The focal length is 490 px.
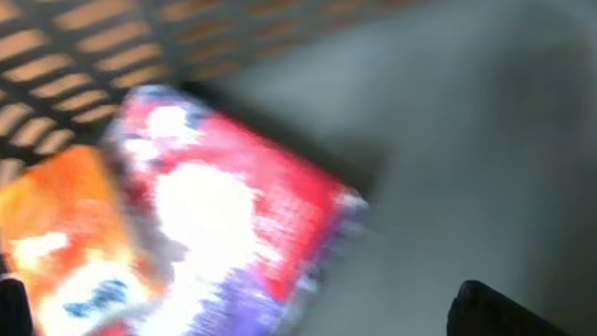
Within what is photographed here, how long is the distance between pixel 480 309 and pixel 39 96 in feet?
0.68

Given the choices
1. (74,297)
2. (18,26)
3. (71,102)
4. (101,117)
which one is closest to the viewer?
(18,26)

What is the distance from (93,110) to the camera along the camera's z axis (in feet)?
0.83

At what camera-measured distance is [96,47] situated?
0.20 m

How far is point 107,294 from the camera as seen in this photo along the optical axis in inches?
7.84

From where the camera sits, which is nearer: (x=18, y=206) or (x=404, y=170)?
(x=18, y=206)

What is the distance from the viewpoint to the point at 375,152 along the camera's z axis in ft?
0.95

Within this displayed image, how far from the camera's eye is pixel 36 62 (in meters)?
0.19

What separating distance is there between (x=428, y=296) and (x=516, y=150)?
0.10m

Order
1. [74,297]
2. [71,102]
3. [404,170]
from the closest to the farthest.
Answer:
[74,297] → [71,102] → [404,170]

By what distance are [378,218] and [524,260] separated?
82 mm

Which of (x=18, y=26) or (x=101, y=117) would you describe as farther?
(x=101, y=117)

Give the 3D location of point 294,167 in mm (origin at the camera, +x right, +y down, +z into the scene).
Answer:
(-3, -1, 237)

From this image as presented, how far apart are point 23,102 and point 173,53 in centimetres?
7.5

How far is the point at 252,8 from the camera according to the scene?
8.76 inches

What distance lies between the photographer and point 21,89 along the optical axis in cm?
20.4

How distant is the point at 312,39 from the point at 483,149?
11.8 cm

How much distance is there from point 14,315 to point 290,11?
0.635 feet

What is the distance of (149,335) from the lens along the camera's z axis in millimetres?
214

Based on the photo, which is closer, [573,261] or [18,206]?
[18,206]

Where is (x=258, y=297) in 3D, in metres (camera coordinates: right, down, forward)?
(-0.019, 0.059, 0.224)

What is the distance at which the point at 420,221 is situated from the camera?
288mm

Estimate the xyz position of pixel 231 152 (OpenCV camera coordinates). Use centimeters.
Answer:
(-3.2, -0.8, 23.0)
